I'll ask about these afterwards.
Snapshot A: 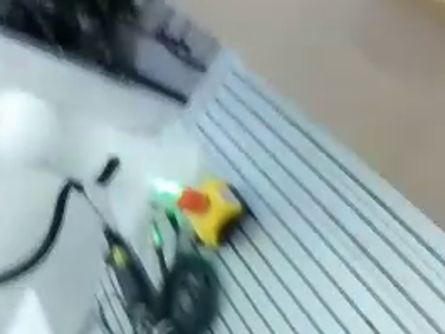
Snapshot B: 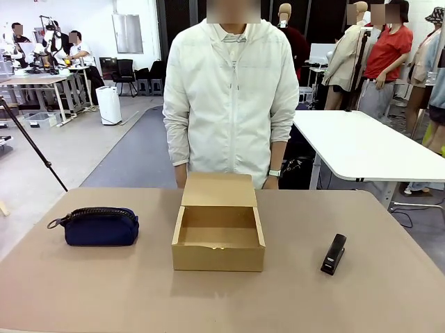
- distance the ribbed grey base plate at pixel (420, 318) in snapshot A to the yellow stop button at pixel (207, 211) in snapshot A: 38.1 cm
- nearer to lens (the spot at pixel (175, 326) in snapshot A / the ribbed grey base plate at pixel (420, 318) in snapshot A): The ribbed grey base plate at pixel (420, 318) in snapshot A
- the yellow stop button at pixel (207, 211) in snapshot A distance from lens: 93.2 cm
